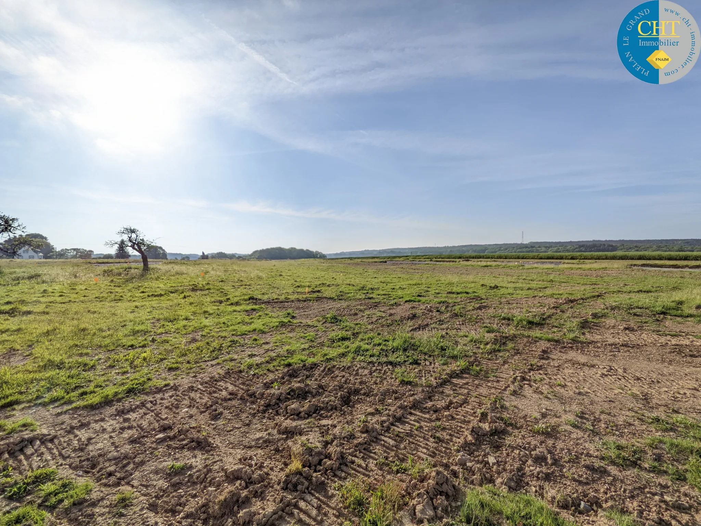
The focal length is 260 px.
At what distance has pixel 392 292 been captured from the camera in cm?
1875

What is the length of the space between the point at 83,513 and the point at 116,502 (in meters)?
0.32

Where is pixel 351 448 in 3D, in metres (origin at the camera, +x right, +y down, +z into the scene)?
(0.01, 3.12, 4.37)

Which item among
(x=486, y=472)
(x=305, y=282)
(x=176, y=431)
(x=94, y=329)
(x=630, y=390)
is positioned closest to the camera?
(x=486, y=472)

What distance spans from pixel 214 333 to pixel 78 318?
22.1 feet

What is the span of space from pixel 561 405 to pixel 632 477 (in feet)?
6.04

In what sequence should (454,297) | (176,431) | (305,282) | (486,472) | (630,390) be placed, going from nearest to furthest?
(486,472), (176,431), (630,390), (454,297), (305,282)

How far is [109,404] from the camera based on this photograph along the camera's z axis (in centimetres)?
575

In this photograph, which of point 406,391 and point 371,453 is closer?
point 371,453

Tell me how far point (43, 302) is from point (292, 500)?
19.3 m

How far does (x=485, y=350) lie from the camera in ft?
27.4

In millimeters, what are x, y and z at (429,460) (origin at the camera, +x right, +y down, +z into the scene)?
(1235, 3089, 4059)

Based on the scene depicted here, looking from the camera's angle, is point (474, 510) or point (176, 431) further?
point (176, 431)

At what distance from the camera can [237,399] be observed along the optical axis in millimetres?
5922

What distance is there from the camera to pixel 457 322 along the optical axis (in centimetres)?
1146

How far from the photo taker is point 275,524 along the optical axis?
3197 mm

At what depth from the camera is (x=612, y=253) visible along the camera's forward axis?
59.0m

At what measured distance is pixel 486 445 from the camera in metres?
4.39

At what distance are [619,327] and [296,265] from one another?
50566 millimetres

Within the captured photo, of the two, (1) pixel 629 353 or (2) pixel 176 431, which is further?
(1) pixel 629 353

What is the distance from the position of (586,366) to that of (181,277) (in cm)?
2973

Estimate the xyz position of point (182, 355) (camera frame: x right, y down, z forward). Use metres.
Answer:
(-5.30, 2.93, 8.20)

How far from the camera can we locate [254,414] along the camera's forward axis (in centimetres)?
542
